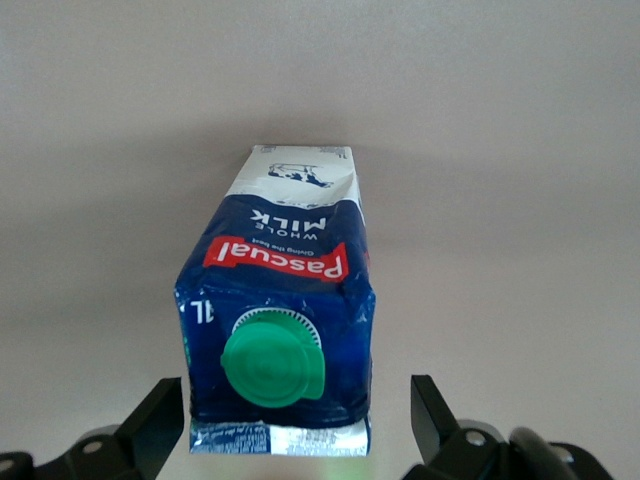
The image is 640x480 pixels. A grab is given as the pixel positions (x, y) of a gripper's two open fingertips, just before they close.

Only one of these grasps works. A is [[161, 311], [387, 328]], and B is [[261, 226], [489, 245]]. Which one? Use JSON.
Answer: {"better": "A", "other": "slips"}

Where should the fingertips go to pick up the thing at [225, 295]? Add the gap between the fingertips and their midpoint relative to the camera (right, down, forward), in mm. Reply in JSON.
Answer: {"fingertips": [[167, 332], [391, 331]], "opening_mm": 89, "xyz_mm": [-17, 36, 153]}

